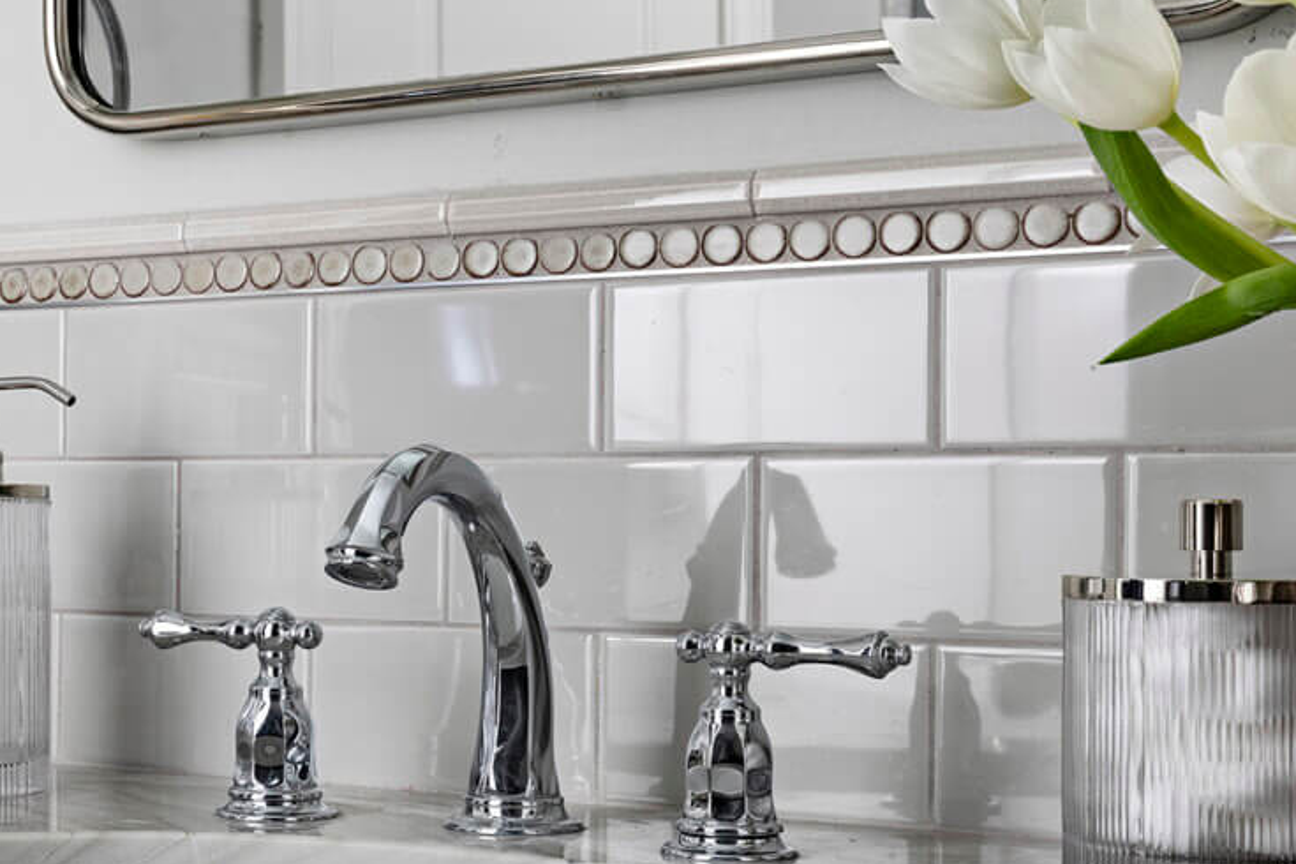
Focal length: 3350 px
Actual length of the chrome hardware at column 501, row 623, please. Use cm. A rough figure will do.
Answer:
17 cm
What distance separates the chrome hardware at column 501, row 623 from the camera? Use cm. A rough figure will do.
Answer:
143 cm
